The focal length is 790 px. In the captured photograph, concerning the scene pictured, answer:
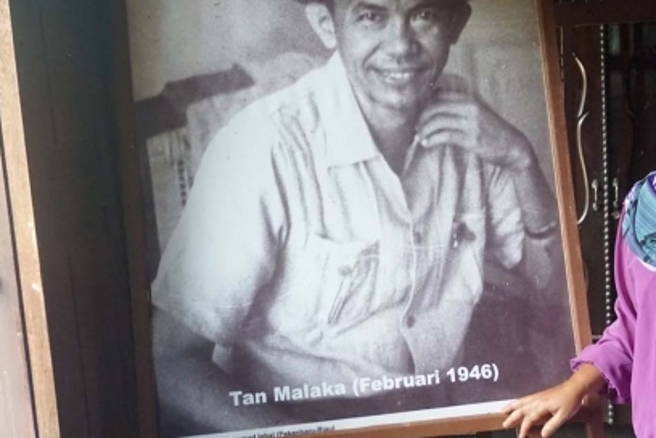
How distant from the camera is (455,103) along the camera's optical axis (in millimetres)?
1223

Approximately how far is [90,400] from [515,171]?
0.74 m

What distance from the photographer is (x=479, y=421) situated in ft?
4.09

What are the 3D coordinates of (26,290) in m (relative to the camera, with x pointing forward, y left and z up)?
(1.10, 0.40, -0.09)

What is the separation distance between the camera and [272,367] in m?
1.22

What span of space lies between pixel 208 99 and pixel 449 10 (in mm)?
396

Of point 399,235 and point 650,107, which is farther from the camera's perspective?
point 650,107

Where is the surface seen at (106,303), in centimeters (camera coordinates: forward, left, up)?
(132, 35, -13)

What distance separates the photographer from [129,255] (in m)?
1.17

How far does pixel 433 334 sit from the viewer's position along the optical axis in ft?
4.08

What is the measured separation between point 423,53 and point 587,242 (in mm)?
1480

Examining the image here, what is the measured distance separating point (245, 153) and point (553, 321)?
1.83 feet

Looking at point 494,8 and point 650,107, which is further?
point 650,107

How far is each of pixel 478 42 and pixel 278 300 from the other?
0.51 m

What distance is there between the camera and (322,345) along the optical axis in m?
1.23

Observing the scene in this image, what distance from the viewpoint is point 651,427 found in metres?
1.17

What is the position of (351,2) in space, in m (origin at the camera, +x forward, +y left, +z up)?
(1.19, -0.04, 0.33)

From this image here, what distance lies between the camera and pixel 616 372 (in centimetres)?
123

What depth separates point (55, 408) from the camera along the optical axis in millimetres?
1132

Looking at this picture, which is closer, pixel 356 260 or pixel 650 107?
pixel 356 260

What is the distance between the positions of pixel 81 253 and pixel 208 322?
222 mm
